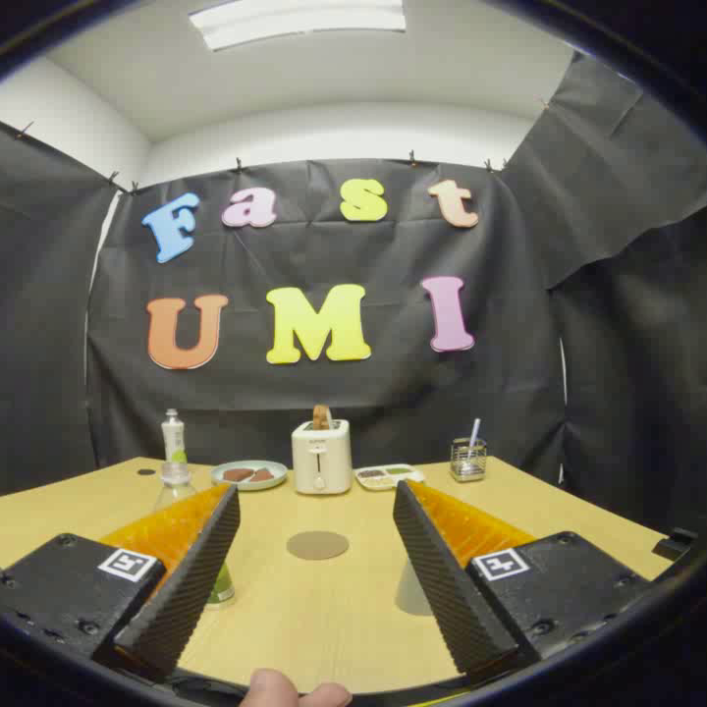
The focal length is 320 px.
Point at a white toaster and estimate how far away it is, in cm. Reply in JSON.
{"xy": [321, 456], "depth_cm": 63.4}
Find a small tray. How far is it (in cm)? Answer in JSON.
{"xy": [387, 476], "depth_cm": 68.1}
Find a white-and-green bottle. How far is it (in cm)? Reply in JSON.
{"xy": [173, 436], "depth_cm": 72.6}
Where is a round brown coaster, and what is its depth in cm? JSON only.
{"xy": [318, 545], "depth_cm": 39.8}
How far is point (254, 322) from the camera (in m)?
1.050
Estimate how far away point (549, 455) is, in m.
0.877
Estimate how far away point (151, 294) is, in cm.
107.2
